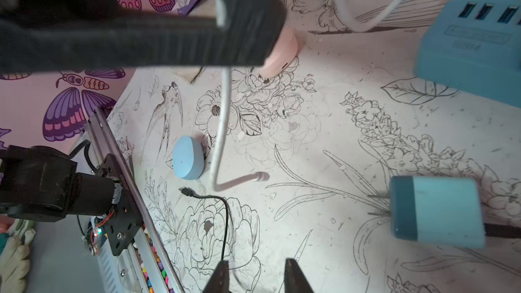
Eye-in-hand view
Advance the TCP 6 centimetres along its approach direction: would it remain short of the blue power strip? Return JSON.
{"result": true}
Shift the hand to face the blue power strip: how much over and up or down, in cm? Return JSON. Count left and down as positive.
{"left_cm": -15.5, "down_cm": -9.5}
